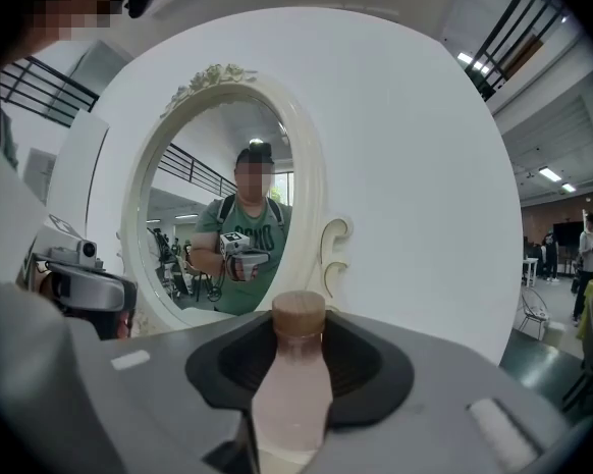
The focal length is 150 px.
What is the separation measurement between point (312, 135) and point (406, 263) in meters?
0.266

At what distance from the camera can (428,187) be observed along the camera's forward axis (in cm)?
21.9

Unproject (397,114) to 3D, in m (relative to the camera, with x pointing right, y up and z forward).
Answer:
(0.204, 0.248, 0.226)

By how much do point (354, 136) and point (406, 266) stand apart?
0.240 metres

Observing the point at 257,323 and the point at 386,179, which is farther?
the point at 386,179

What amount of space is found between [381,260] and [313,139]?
0.748 ft

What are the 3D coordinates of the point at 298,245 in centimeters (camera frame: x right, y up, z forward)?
(0.2, -1.2, 23.1)

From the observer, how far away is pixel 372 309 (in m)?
0.223

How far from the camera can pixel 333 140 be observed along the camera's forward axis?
0.232 meters

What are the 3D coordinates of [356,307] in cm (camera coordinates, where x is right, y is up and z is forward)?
(9.5, -11.3, 22.4)

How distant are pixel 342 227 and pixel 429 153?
24.1 cm

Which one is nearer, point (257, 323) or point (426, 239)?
point (257, 323)

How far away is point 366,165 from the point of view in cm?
22.8

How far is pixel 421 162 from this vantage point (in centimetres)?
22.1

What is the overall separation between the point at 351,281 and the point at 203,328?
0.683 feet

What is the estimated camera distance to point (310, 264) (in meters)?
0.230

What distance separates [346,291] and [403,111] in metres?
0.375

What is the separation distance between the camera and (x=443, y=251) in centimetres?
21.5

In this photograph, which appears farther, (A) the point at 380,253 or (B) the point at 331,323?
(A) the point at 380,253

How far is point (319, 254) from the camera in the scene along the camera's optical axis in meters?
0.231

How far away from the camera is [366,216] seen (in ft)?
0.743
